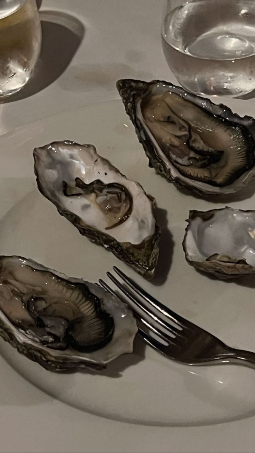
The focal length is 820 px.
Tip to tip, the fork tine at column 136, row 315 measures about 4 centimeters.
From the lens, the oyster at column 100, row 202 is about 45 centimeters away.
The range from the camera to the fork tine at column 136, row 315 is 40 centimeters.
